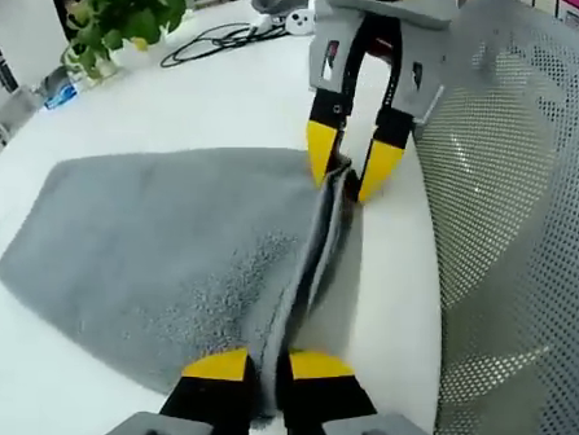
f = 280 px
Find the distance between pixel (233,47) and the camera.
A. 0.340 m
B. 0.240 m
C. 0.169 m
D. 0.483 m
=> D
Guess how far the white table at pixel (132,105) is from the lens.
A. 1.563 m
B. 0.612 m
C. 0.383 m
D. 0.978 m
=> C
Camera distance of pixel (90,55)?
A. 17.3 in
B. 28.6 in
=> A
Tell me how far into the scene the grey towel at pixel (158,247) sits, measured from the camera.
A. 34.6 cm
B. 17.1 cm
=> B
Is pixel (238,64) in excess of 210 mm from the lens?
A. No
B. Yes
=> B
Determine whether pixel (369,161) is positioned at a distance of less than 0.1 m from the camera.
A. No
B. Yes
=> A
